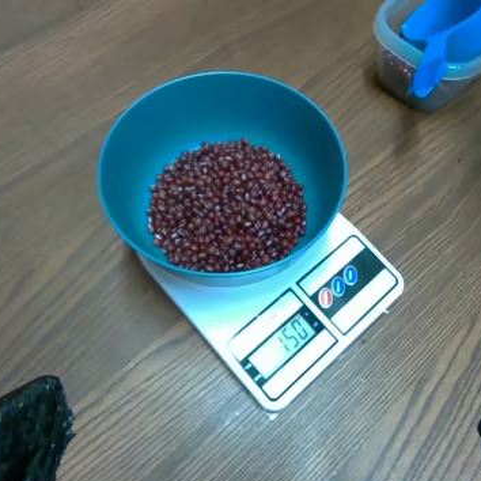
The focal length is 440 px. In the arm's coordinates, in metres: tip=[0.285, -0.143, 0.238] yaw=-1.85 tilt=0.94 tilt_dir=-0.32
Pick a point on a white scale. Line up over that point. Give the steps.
White scale: at (279, 325)
Spot straight below the gripper: (265, 453)
Offset right in the picture ≈ 0.008 m
Offset up in the picture ≈ 0.088 m
Picture right, in the arm's axes = (cos(yaw), sin(yaw)) = (cos(-1.85), sin(-1.85)) = (-0.276, -0.961)
Picture up, in the arm's axes = (-sin(yaw), cos(yaw)) = (0.961, -0.276)
Move = offset right × picture right + offset up × picture up = 0.008 × (-0.276, -0.961) + 0.088 × (0.961, -0.276) = (0.082, -0.032) m
Goal = tip + move = (0.285, -0.143) + (0.082, -0.032) = (0.367, -0.175) m
Length of the move = √(0.082² + (-0.032)²) = 0.088 m
Lined up to begin with (within 0.02 m)? 0.088 ≥ 0.02, so no
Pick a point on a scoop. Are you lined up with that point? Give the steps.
Scoop: at (451, 40)
Spot straight below the gripper: (265, 453)
Offset right in the picture ≈ 0.158 m
Offset up in the picture ≈ 0.338 m
Picture right, in the arm's axes = (cos(yaw), sin(yaw)) = (cos(-1.85), sin(-1.85)) = (-0.276, -0.961)
Picture up, in the arm's axes = (-sin(yaw), cos(yaw)) = (0.961, -0.276)
Move = offset right × picture right + offset up × picture up = 0.158 × (-0.276, -0.961) + 0.338 × (0.961, -0.276) = (0.281, -0.245) m
Goal = tip + move = (0.285, -0.143) + (0.281, -0.245) = (0.566, -0.388) m
Length of the move = √(0.281² + (-0.245)²) = 0.373 m
Lined up (within 0.02 m)? 0.373 ≥ 0.02, so no
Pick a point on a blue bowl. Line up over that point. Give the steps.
Blue bowl: at (219, 106)
Spot straight below the gripper: (265, 453)
Offset right in the picture ≈ -0.045 m
Offset up in the picture ≈ 0.248 m
Picture right, in the arm's axes = (cos(yaw), sin(yaw)) = (cos(-1.85), sin(-1.85)) = (-0.276, -0.961)
Picture up, in the arm's axes = (-sin(yaw), cos(yaw)) = (0.961, -0.276)
Move = offset right × picture right + offset up × picture up = -0.045 × (-0.276, -0.961) + 0.248 × (0.961, -0.276) = (0.251, -0.025) m
Goal = tip + move = (0.285, -0.143) + (0.251, -0.025) = (0.536, -0.168) m
Length of the move = √(0.251² + (-0.025)²) = 0.252 m
Lined up to begin with (within 0.02 m)? 0.252 ≥ 0.02, so no
